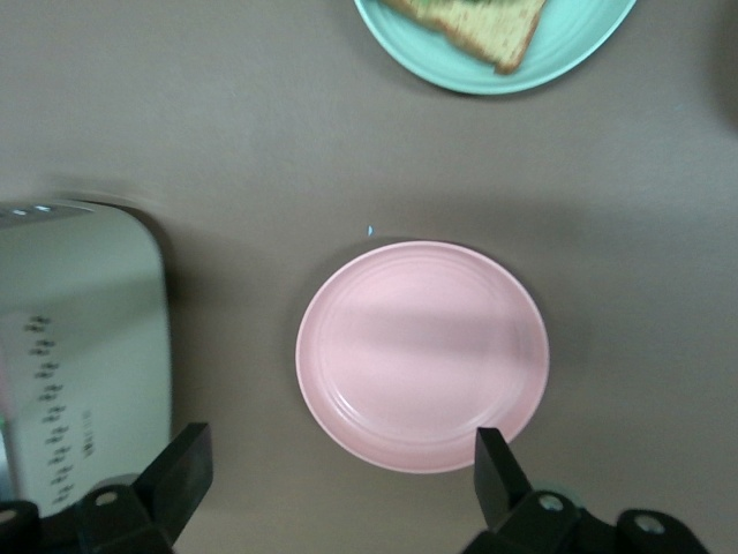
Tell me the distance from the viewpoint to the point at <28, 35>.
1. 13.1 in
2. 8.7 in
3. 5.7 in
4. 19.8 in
1
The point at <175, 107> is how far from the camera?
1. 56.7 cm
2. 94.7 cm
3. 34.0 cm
3
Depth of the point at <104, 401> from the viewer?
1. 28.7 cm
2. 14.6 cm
1
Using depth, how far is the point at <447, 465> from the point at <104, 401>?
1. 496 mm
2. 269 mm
2
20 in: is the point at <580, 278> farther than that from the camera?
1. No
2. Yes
1
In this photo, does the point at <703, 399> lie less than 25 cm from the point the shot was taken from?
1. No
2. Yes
1
